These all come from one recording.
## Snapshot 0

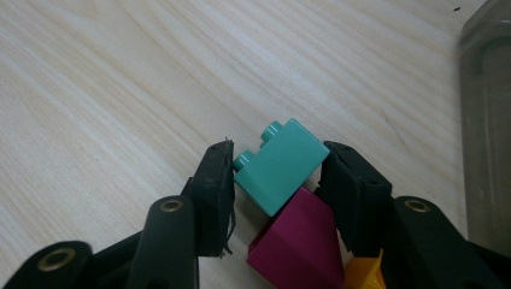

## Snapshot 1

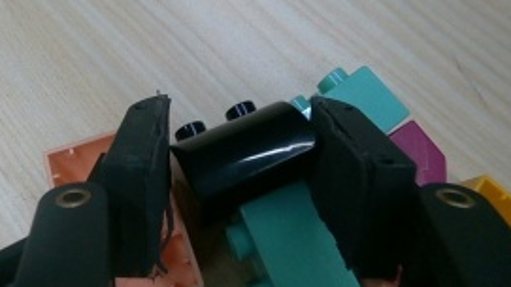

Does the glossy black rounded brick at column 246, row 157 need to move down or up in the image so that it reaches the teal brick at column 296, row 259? down
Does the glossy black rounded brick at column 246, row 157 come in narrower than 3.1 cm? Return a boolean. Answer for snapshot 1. True
